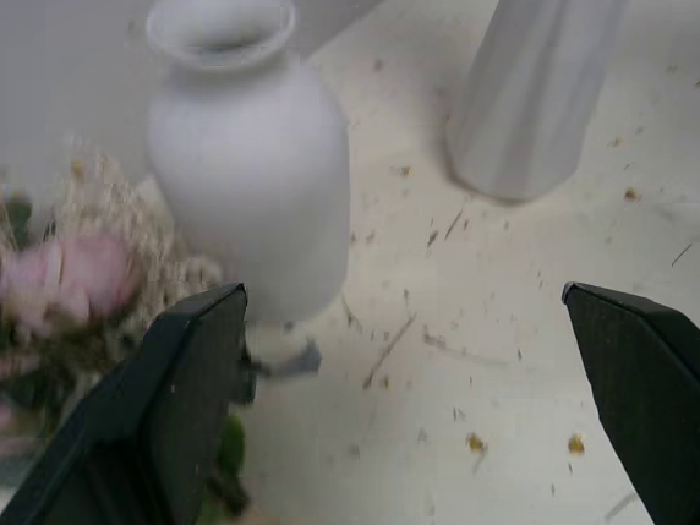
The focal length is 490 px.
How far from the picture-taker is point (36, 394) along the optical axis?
16.8 cm

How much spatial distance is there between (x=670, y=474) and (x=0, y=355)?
0.197 metres

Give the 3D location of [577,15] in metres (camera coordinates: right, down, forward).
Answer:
(0.092, -0.100, 0.191)

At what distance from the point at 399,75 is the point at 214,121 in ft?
0.795

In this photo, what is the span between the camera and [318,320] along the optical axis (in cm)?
25.0

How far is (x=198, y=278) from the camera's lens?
0.652 feet

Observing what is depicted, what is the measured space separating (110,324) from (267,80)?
0.105 meters

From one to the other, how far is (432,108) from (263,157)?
0.210 meters

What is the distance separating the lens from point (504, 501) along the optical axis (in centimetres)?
20.0

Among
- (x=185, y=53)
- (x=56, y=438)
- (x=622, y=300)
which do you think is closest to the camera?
(x=56, y=438)

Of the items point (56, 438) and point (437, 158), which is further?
point (437, 158)

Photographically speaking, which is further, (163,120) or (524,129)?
(524,129)

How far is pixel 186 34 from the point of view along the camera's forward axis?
163mm

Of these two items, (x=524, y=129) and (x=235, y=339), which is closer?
(x=235, y=339)

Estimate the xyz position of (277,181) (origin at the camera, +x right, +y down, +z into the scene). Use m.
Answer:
(-0.026, -0.029, 0.172)

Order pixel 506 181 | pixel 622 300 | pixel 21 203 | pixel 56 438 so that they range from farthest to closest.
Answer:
pixel 506 181 > pixel 21 203 > pixel 622 300 > pixel 56 438

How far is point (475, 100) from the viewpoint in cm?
24.8

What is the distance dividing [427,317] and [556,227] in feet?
0.328

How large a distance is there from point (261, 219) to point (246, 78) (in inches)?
1.97

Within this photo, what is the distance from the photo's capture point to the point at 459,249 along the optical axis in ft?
0.896

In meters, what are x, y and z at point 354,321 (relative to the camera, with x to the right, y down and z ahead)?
(0.002, 0.030, 0.249)

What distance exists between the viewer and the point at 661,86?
1.165 ft

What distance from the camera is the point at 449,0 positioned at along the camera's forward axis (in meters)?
0.431
